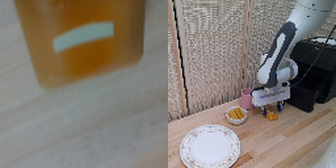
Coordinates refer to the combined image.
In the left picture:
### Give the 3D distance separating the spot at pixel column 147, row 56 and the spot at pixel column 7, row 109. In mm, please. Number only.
80

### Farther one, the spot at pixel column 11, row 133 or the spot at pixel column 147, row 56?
spot at pixel column 11, row 133

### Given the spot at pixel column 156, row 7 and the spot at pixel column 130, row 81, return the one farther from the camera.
spot at pixel column 130, row 81

